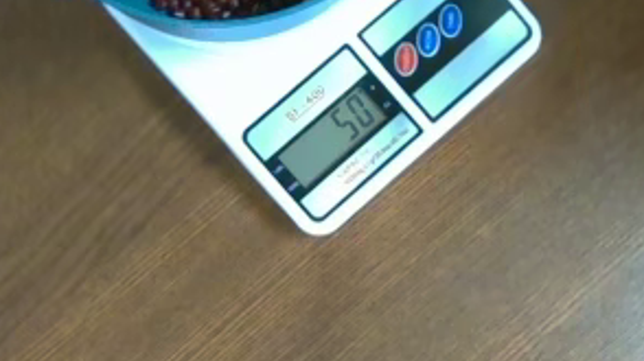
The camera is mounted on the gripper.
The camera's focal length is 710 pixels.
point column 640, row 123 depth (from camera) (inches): 14.2
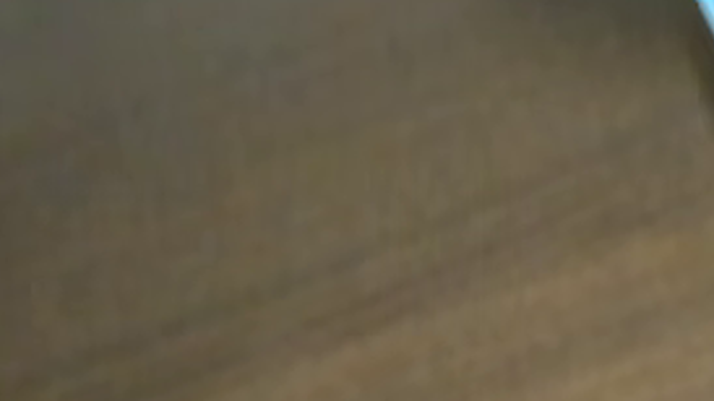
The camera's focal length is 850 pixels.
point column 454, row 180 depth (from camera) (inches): 15.4
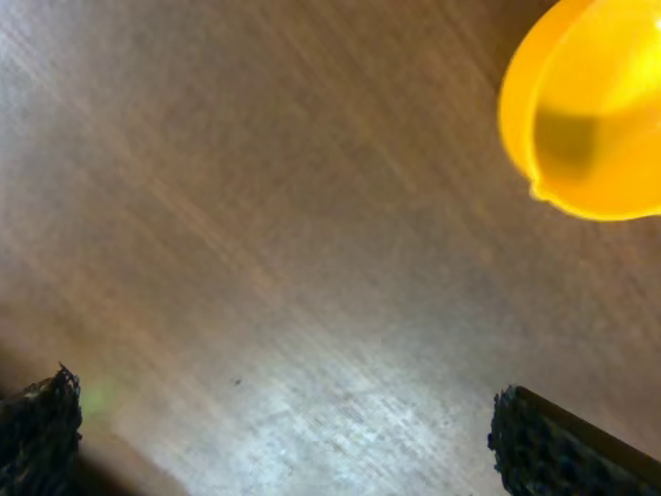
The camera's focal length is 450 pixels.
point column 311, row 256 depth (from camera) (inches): 6.7
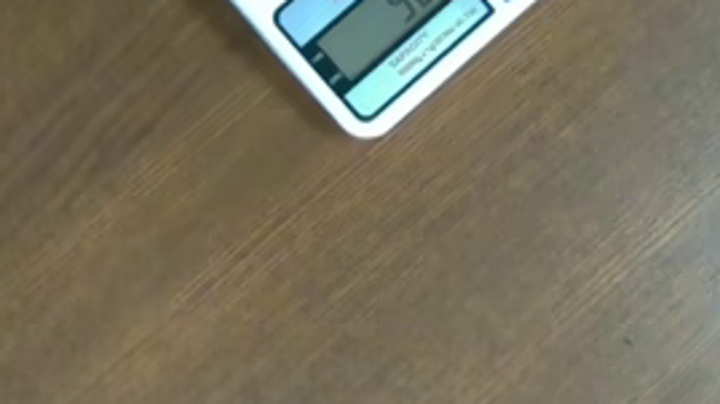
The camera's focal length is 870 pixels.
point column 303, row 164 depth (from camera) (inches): 13.6
